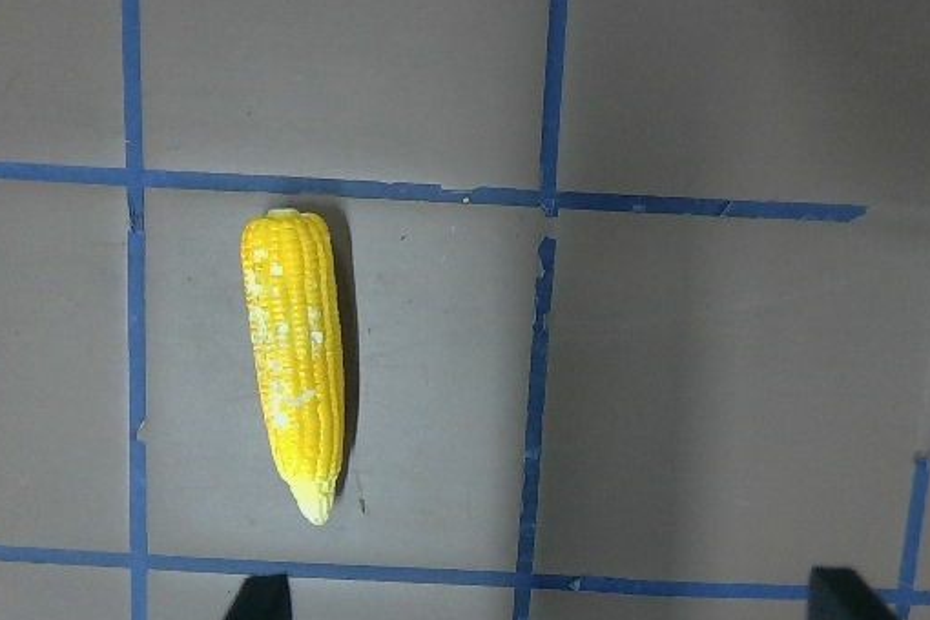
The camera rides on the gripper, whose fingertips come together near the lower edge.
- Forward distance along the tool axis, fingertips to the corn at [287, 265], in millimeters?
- 291 mm forward.
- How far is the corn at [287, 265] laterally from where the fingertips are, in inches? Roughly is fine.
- Maybe 5 in to the left.
